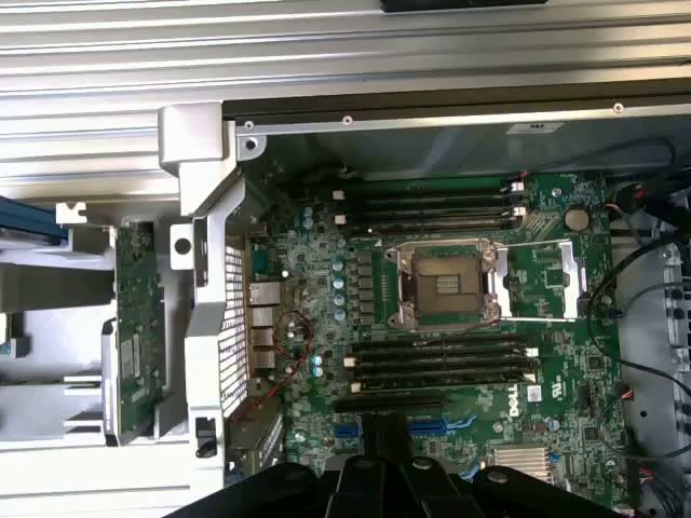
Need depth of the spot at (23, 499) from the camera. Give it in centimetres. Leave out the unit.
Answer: 37.2
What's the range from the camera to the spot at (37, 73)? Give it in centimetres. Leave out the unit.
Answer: 39.3
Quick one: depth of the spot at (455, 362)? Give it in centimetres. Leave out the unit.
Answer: 35.1
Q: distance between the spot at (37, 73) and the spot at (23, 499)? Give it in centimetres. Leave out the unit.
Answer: 38.6
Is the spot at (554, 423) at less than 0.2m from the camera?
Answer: no
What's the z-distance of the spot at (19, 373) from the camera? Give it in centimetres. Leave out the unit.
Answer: 37.0
